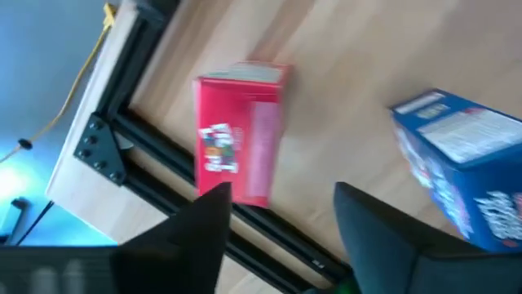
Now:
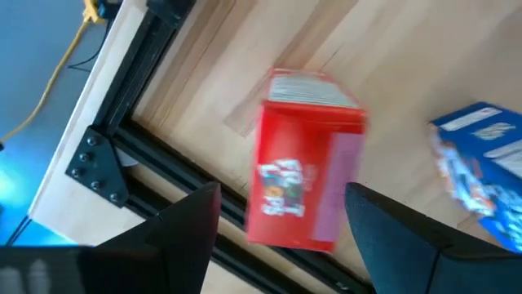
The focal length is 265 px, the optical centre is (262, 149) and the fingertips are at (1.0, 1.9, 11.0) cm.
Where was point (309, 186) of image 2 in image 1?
[239, 146]
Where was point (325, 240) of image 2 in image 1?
[259, 195]
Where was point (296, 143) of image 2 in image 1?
[225, 110]
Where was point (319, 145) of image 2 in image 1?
[243, 112]
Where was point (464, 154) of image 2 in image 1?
[407, 133]
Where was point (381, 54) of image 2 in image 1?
[340, 47]
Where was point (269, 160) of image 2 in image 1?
[207, 125]
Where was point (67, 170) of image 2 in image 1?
[75, 152]
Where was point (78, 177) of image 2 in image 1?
[84, 158]
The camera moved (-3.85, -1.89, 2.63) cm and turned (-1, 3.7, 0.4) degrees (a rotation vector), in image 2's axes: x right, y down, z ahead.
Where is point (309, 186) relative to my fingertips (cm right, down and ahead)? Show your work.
In image 1: (239, 146)
Lens distortion: small
With the camera's turn undone = (239, 146) rotated by (1, -3.7, -0.4) degrees = (222, 142)
Disparity in x = 222 − 309 = -87 px
Pixels from centre = 222 − 262 = -40 px
Depth = (focal length × move right − pixels from centre × move ahead) ÷ disparity = (265 × (-3.85) − (-40) × 2.63) ÷ (-87) = (-1020.25 − (-105.2)) ÷ (-87) = -915.05 ÷ (-87) = 10.5 cm
Right of the camera = (x − centre x) × depth ÷ focal length = (309 − 262) × 10.5 ÷ 265 = 1.9 cm
Down from the camera = (y − centre y) × depth ÷ focal length = (186 − 149) × 10.5 ÷ 265 = 1.5 cm
From the fingertips = (right, down, depth) − fingertips = (1.9, 1.5, 10.5) − (1.0, 1.9, 11.0) = (0.9, -0.4, -0.5) cm
Would the fingertips close on that exact spot? yes
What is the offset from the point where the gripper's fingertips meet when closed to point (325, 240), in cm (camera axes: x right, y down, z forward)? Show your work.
In image 1: (259, 195)
Lens distortion: small
With the camera's turn undone = (259, 195) rotated by (1, -3.7, -0.4) degrees = (242, 190)
Disparity in x = 242 − 325 = -83 px
Pixels from centre = 242 − 262 = -20 px
Depth = (focal length × move right − pixels from centre × move ahead) ÷ disparity = (265 × (-3.85) − (-20) × 2.63) ÷ (-83) = (-1020.25 − (-52.6)) ÷ (-83) = -967.65 ÷ (-83) = 11.7 cm
Right of the camera = (x − centre x) × depth ÷ focal length = (325 − 262) × 11.7 ÷ 265 = 2.8 cm
Down from the camera = (y − centre y) × depth ÷ focal length = (240 − 149) × 11.7 ÷ 265 = 4.0 cm
From the fingertips = (right, down, depth) − fingertips = (2.8, 4.0, 11.7) − (1.0, 1.9, 11.0) = (1.8, 2.1, 0.7) cm
Would the fingertips close on that exact spot? no
